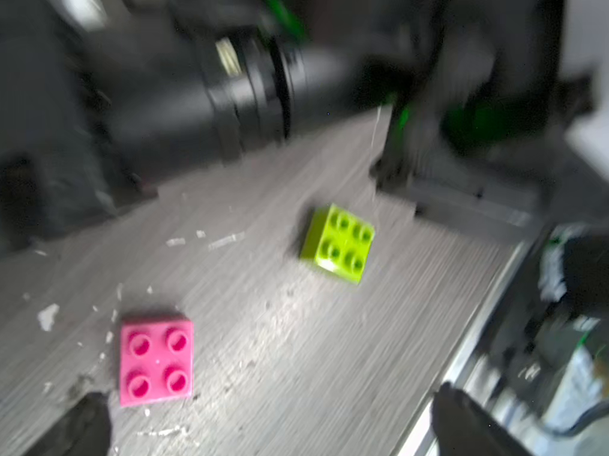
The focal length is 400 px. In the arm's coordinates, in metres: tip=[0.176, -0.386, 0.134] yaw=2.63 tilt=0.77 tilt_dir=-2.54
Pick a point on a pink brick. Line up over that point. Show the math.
Pink brick: pixel (155, 362)
Spot straight below the gripper: (182, 350)
Error right in the picture ≈ -0.011 m
Error up in the picture ≈ -0.004 m
Picture right, in the arm's axes = (cos(yaw), sin(yaw)) = (cos(2.63), sin(2.63)) = (-0.872, 0.490)
Picture up, in the arm's axes = (-sin(yaw), cos(yaw)) = (-0.490, -0.872)
Move = error right × picture right + error up × picture up = -0.011 × (-0.872, 0.490) + (-0.004) × (-0.490, -0.872) = (0.012, -0.002) m
Goal = tip + move = (0.176, -0.386) + (0.012, -0.002) = (0.188, -0.388) m
Length of the move = √(0.012² + (-0.002)²) = 0.012 m
Lined up before the move (within 0.02 m)? 0.012 < 0.02, so yes
